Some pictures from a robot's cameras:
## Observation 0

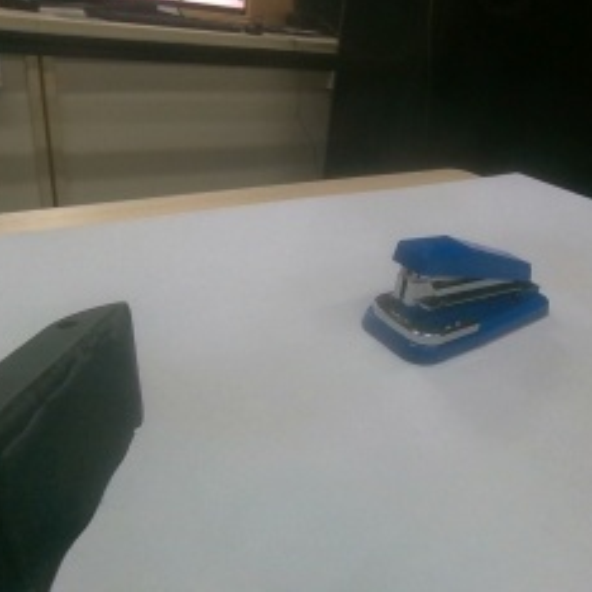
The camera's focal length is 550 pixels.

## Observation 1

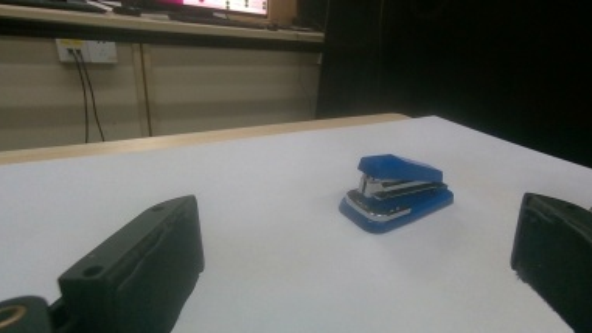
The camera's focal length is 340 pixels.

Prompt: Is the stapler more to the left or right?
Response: Right.

